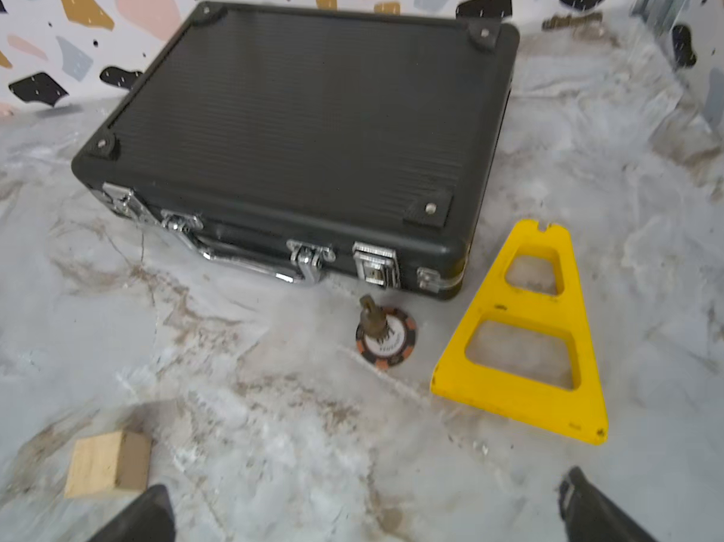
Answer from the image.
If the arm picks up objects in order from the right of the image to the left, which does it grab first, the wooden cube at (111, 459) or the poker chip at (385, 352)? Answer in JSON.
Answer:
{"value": "the poker chip"}
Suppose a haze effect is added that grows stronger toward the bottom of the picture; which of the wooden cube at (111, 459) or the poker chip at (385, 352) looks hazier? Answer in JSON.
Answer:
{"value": "the wooden cube"}
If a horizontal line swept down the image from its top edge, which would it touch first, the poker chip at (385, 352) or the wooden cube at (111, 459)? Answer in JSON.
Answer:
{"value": "the poker chip"}
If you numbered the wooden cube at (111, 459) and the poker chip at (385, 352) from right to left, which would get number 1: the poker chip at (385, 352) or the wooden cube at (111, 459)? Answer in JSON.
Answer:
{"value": "the poker chip"}
